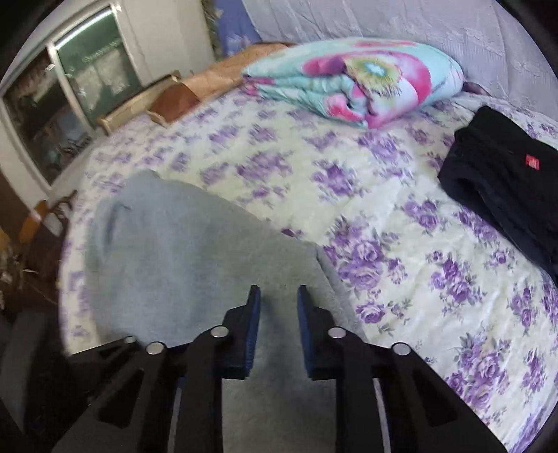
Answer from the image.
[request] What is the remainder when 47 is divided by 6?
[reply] 5
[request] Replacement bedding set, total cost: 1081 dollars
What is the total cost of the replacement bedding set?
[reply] 1081 dollars
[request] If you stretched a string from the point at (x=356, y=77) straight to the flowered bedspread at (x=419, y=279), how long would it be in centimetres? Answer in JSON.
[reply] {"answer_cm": 27}
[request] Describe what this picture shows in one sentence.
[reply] A black gripper with several rounded-tip prongs is held over a bed with a purple-and-white floral cover, where a grey cloth, a colourful tie-dye-style bundle and a black item are lying.
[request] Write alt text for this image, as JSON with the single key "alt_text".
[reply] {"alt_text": "Black gripper prongs in front of a grey cloth on a bed with a purple floral cover"}
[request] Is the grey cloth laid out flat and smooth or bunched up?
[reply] The grey cloth is bunched up.
